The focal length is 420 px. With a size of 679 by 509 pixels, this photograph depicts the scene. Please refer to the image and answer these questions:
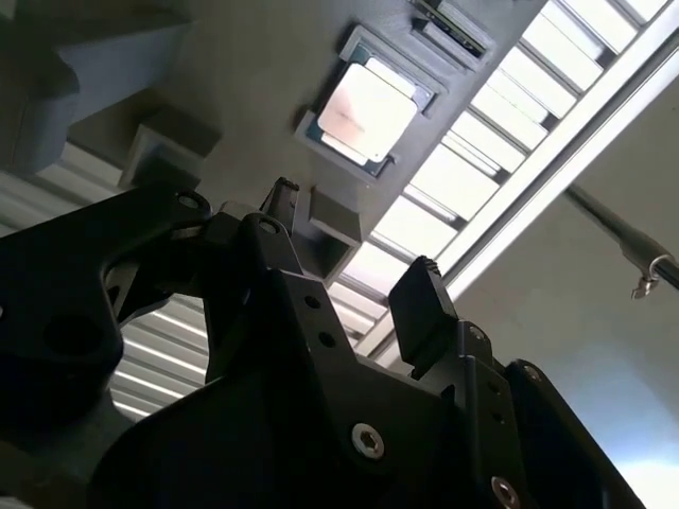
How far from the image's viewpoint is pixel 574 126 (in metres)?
0.245

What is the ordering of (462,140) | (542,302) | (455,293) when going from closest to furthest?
(462,140)
(455,293)
(542,302)

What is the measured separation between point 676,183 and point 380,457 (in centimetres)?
147.6

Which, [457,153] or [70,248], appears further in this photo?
[457,153]

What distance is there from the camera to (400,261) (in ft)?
0.969

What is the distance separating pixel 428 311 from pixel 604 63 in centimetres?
19.4

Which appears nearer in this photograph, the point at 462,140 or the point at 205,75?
the point at 205,75

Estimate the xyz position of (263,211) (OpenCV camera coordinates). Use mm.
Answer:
(-23, -13, 131)

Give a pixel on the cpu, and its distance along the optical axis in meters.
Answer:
[367, 112], 0.218 meters

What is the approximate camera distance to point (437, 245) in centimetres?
28.8

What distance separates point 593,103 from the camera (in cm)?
23.9

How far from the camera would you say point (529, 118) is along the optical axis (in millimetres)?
243

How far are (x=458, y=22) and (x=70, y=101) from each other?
162 millimetres

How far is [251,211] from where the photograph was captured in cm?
12.2

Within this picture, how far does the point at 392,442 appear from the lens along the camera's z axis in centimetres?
6.6

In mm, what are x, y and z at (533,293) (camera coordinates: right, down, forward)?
(643, 131, 1382)

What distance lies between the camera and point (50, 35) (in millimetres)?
108

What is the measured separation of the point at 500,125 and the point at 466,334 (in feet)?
0.567
